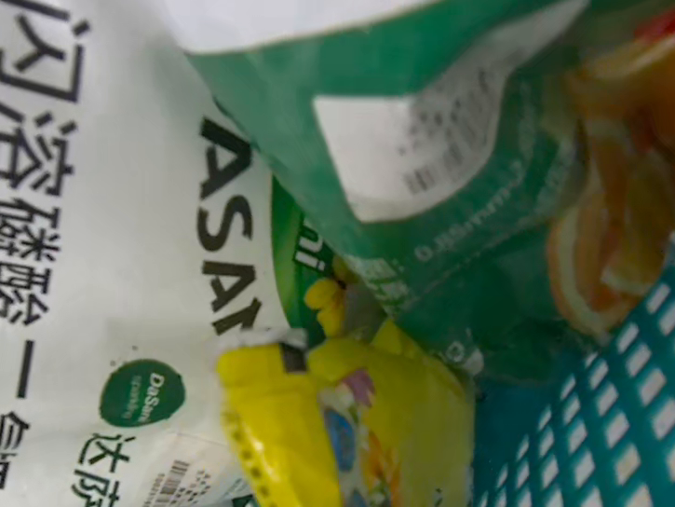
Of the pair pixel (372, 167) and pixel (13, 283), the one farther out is pixel (13, 283).
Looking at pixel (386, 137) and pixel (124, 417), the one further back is pixel (124, 417).
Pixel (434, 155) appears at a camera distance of nine centimetres.
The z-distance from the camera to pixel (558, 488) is twelve centimetres.
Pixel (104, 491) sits fifteen centimetres from the camera.
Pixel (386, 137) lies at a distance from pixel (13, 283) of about eight centimetres.
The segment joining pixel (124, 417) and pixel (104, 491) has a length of two centimetres.
